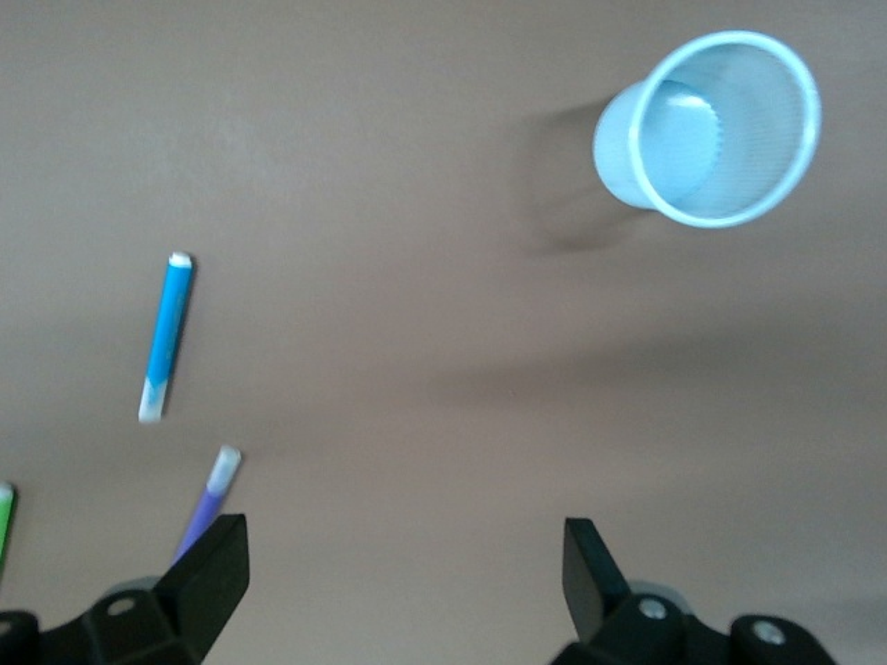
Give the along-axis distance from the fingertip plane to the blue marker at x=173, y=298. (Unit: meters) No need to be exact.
0.23 meters
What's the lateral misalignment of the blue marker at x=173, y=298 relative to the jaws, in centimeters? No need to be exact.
18 centimeters to the left
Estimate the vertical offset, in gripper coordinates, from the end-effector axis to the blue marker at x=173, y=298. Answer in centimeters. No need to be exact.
6 centimeters up
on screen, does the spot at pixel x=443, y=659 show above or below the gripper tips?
below
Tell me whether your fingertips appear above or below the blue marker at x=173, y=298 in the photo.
below
